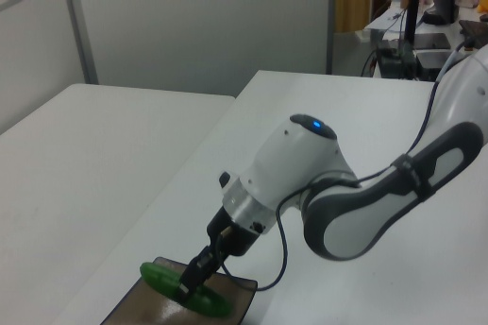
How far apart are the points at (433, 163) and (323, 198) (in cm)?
14.6
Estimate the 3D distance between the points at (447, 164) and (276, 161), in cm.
22.3
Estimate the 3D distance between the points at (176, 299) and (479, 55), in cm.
56.2
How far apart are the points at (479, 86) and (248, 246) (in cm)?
38.3
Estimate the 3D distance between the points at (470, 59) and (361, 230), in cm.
27.1
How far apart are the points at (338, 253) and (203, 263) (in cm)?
20.9
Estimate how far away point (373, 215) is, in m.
0.75
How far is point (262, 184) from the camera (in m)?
0.82
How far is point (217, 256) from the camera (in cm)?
87.6
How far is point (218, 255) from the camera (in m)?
0.88
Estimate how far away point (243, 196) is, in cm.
82.9
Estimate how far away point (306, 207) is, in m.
0.81
